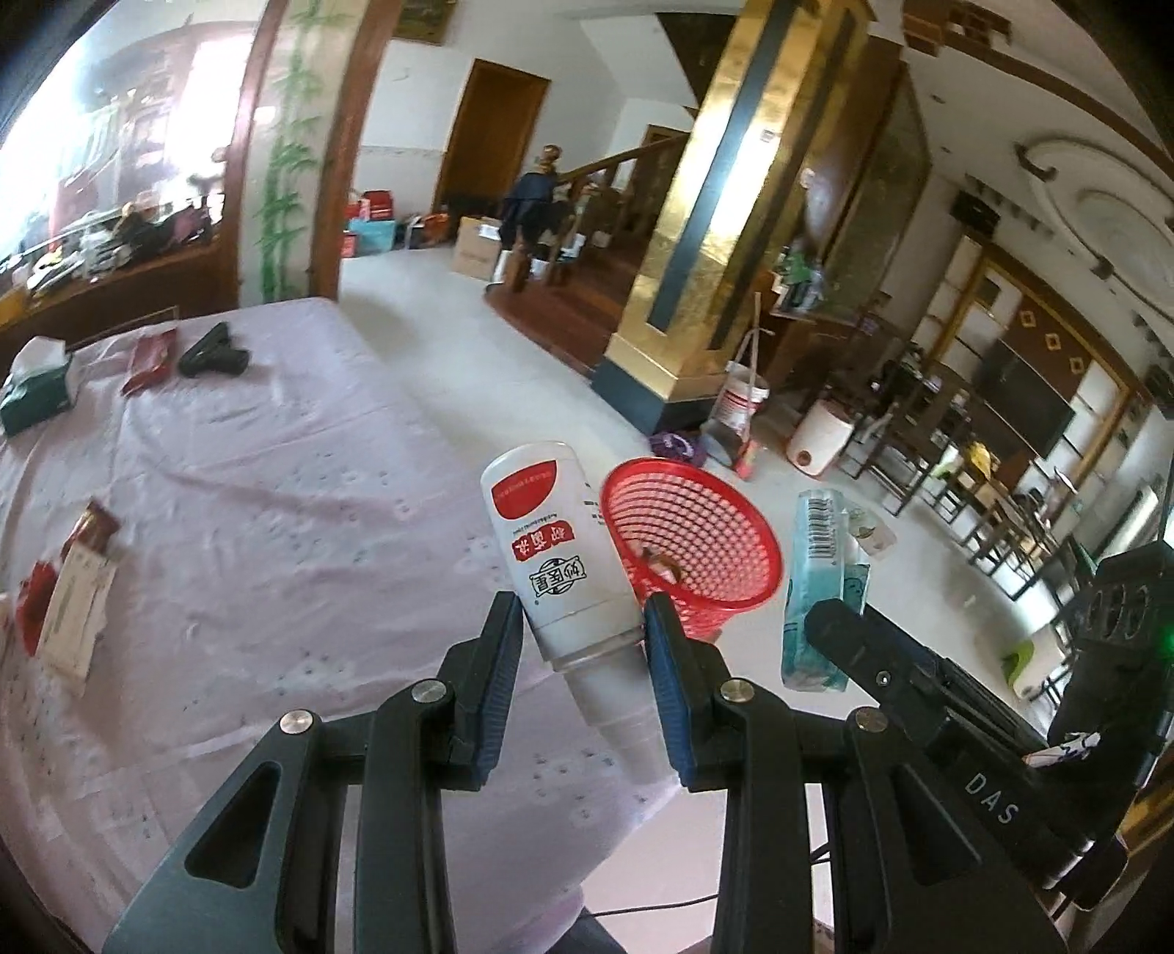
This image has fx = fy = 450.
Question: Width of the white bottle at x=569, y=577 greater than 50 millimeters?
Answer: no

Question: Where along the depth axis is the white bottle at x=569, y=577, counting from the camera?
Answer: 10.8 centimeters, roughly.

